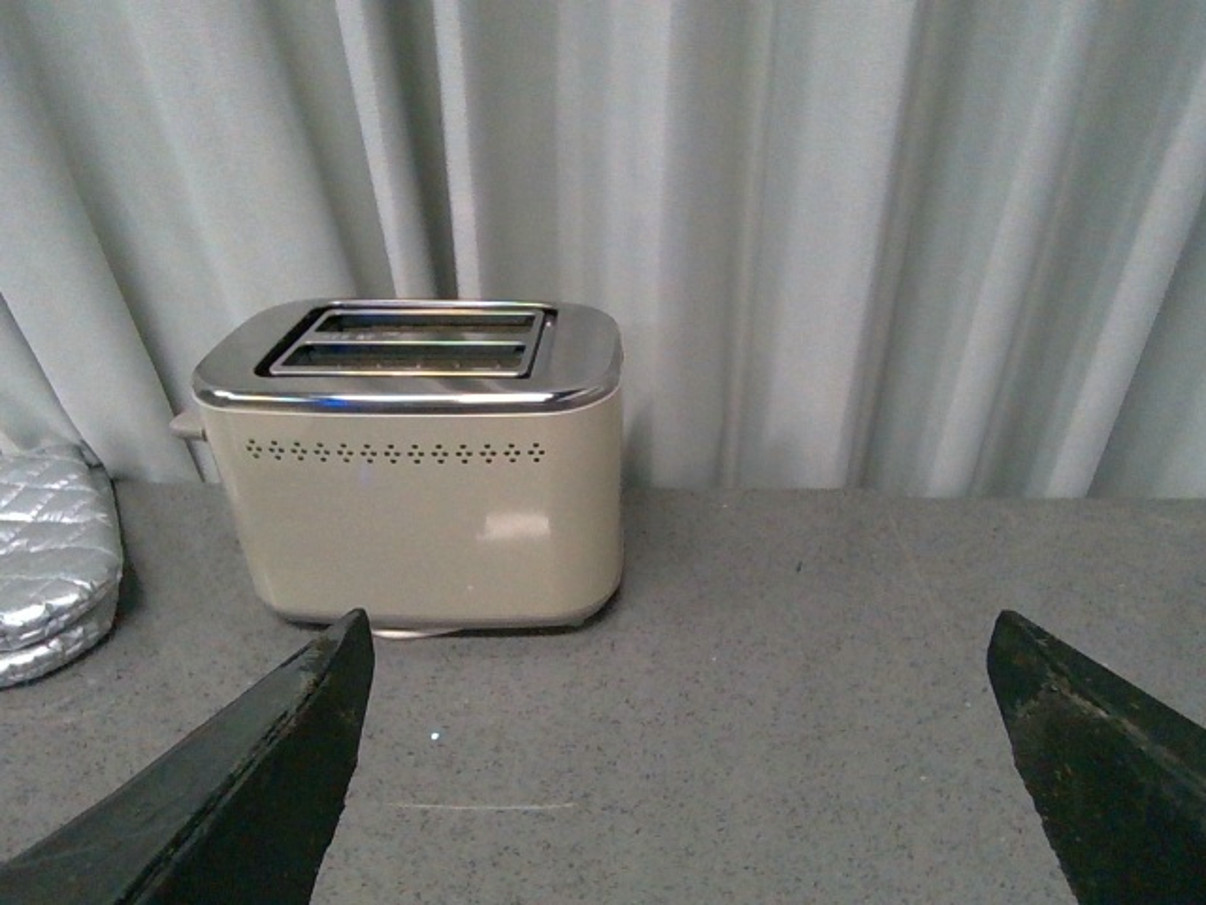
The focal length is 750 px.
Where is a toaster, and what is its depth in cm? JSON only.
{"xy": [417, 453], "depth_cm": 41.4}
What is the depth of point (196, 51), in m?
0.484
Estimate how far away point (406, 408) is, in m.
0.399
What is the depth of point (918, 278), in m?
0.593
